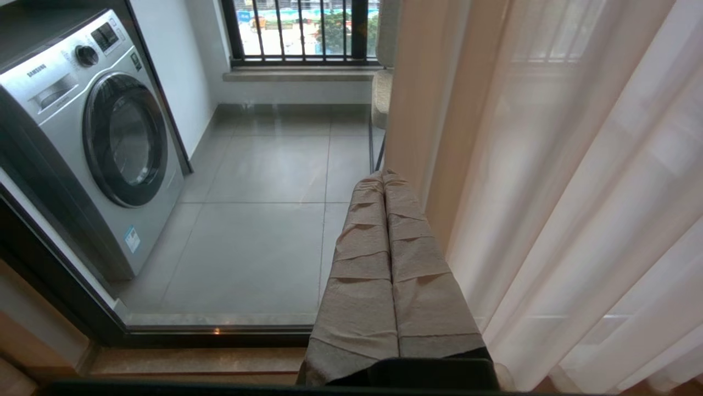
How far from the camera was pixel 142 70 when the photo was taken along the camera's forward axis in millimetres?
1251

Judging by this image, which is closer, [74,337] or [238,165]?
[74,337]

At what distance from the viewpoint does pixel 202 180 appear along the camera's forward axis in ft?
5.35

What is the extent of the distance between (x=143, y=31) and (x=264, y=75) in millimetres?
612

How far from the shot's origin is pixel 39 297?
90.9cm

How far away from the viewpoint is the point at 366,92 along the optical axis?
188.2cm

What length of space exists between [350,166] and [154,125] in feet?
2.67

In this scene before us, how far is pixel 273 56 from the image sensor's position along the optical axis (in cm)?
183.8

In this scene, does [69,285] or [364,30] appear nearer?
[69,285]

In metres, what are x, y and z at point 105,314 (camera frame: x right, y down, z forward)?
(-0.701, 0.319, 1.007)

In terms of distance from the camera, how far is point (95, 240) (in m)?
1.12

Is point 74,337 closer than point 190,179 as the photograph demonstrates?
Yes

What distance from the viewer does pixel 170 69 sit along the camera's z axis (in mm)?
1461

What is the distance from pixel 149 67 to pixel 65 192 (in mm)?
557

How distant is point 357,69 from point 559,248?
4.850 ft

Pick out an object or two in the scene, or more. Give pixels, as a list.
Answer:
- sheers [549, 181]

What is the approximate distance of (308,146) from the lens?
1.79 m

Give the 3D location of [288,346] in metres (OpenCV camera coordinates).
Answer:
(-0.210, 0.466, 1.155)
